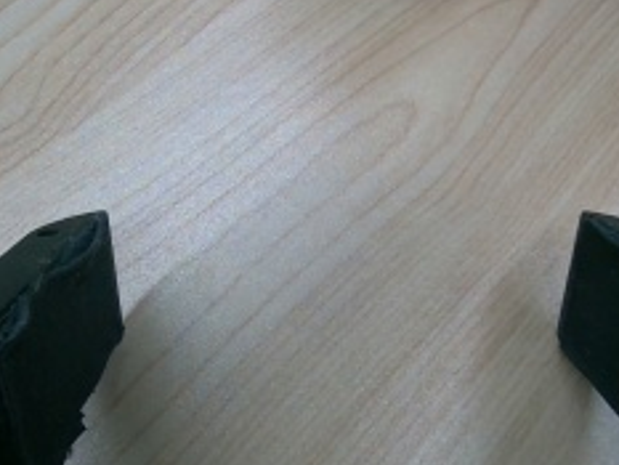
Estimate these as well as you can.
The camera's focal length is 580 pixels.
> What is the distance between the camera and the spot at pixel x=41, y=453?
Roughly 6.3 cm
> Judging from the image, how far is the spot at pixel x=495, y=373 from the spot at pixel x=540, y=447?
Roughly 1.4 cm
> Estimate how far the spot at pixel x=102, y=445 lies from the spot at pixel x=389, y=126 in the physical scene.
Roughly 8.3 cm
> Is the spot at pixel x=27, y=150 nearer than 7 cm to the camera or not?
No
> How far is the spot at pixel x=259, y=142 located from the spot at pixel x=27, y=150?
Roughly 4.8 cm
> Less than 4 cm from the camera: is that where the spot at pixel x=540, y=447 is?
No
> How far into the scene is the spot at pixel x=259, y=142, counting from the camera?
Roughly 12.1 cm
> am i right that the spot at pixel x=389, y=126 is further from camera than the spot at pixel x=495, y=373
Yes
